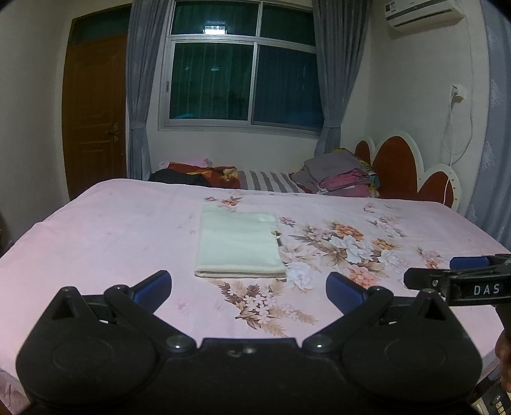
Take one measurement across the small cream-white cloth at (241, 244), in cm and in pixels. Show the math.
Real span ≈ 17.3 cm
Edge pixels: (199, 240), (278, 249)
Span in the image = √((278 − 199)² + (249 − 240)²) = 80 px
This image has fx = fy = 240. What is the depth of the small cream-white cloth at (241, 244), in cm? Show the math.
Depth = focal length × real span ÷ span in the image = 240 × 17.3 ÷ 80 = 51.9 cm
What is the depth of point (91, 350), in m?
0.046
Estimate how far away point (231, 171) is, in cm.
172.6
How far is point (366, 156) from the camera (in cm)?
206.7
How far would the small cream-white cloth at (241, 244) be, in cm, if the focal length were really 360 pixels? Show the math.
Depth = focal length × real span ÷ span in the image = 360 × 17.3 ÷ 80 = 77.8 cm
